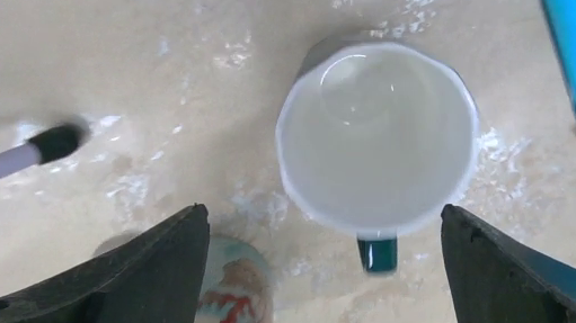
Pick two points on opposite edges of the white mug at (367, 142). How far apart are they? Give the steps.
Actual size ≈ 8.2 cm
Edge pixels: (306, 212), (438, 62)
Size in the image = √((438 − 306)² + (212 − 62)²) = 200 px
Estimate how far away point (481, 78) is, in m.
0.31
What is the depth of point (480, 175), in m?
0.33
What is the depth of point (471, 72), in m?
0.31
